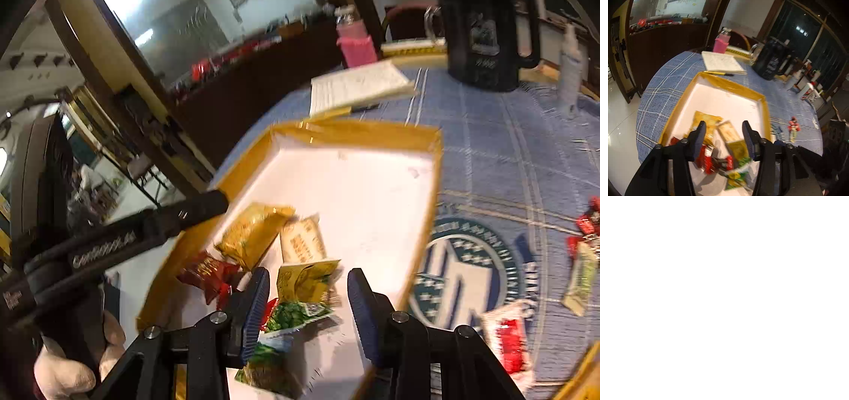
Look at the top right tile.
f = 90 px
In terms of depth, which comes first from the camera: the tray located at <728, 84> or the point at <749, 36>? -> The tray located at <728, 84> is closer to the camera.
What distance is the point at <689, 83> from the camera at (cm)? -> Maybe 27.8 centimetres.
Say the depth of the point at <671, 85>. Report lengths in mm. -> About 253 millimetres.
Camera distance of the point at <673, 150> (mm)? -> Close to 63 millimetres.
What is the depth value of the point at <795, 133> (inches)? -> 10.3 inches, roughly.
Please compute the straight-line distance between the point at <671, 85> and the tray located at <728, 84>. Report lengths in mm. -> Close to 181 millimetres.
